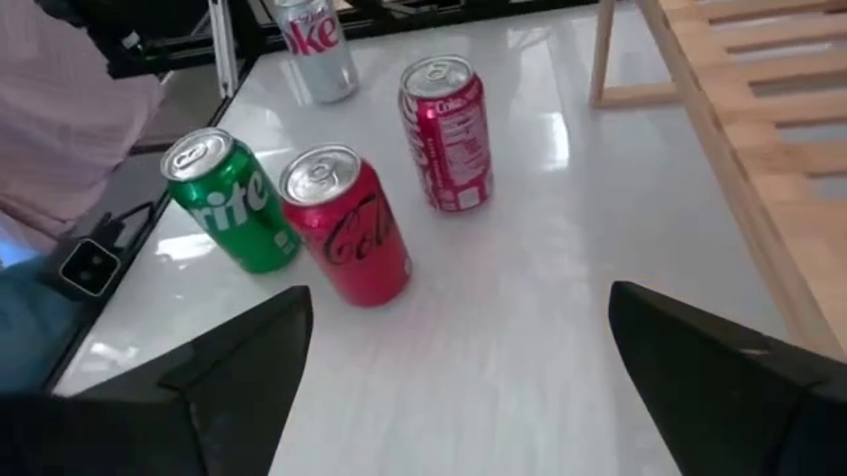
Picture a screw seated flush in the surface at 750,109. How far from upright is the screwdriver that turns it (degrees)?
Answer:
1°
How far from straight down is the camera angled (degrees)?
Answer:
40°
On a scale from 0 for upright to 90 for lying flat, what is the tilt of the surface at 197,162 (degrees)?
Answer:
84°
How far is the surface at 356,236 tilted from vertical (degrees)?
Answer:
1°
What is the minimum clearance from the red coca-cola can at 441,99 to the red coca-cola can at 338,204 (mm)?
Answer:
57 mm
